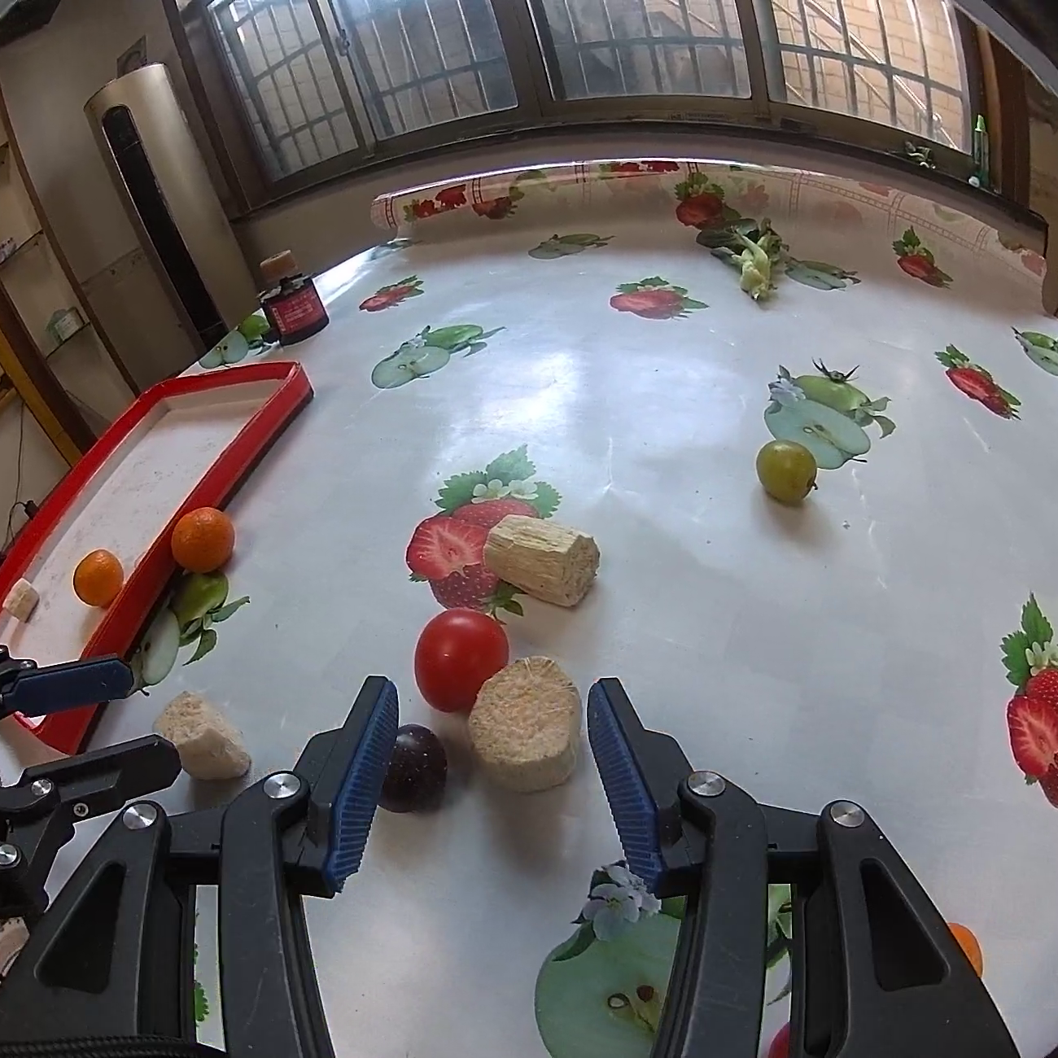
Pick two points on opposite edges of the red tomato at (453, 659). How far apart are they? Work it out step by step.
Actual size ≈ 3.4 cm
Edges: (423, 698), (489, 616)
Size in pixels = √((489 − 423)² + (698 − 616)²) = 105 px
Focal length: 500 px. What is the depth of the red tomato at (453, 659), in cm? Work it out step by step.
Distance = focal length × actual size / size in pixels = 500 × 3.4 / 105 = 16.2 cm
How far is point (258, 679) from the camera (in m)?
0.192
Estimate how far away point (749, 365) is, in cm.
25.6
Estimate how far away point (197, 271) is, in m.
1.441
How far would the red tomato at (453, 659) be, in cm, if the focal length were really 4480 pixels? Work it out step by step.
Distance = focal length × actual size / size in pixels = 4480 × 3.4 / 105 = 145.1 cm
